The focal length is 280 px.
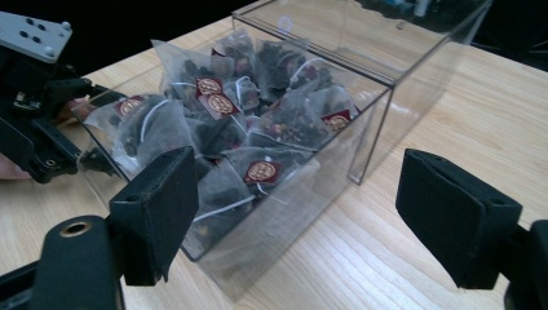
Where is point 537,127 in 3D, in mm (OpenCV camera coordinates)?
(281, -29, 298)

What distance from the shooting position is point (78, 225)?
0.063 m

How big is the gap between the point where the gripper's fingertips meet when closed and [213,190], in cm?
5.5

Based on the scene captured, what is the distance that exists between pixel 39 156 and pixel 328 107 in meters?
0.215

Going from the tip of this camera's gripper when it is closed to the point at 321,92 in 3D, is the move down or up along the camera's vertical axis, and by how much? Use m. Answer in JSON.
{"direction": "up", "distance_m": 0.046}

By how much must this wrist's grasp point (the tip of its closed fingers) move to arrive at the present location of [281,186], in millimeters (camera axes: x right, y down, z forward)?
(-5, 9, 28)

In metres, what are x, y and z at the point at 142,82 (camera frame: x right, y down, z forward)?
(-0.097, -0.054, 0.207)

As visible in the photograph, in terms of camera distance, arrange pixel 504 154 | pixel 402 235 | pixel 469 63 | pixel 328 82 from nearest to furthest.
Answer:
pixel 328 82 → pixel 402 235 → pixel 504 154 → pixel 469 63

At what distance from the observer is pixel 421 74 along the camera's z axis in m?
0.209

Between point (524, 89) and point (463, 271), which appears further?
point (524, 89)

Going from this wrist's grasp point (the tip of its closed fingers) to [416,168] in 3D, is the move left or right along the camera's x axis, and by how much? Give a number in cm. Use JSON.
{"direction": "right", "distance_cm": 3.6}

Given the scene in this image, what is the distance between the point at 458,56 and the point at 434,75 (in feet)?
0.204

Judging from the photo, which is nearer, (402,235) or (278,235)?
(278,235)

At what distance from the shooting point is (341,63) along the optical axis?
0.200m

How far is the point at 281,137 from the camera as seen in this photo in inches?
6.72

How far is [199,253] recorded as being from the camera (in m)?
0.130

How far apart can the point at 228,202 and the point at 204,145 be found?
0.047 meters

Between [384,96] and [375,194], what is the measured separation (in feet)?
0.341

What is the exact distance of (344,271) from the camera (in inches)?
8.15

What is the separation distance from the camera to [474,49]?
1.312 ft

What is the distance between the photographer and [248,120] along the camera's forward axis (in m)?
0.187

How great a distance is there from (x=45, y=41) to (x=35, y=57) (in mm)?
21

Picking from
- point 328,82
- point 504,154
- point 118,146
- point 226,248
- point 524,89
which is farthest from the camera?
point 524,89

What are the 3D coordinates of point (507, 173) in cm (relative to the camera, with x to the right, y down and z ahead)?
(21.8, 1.8, 26.0)

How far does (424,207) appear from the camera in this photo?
84 mm

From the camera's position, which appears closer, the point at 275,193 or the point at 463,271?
the point at 463,271
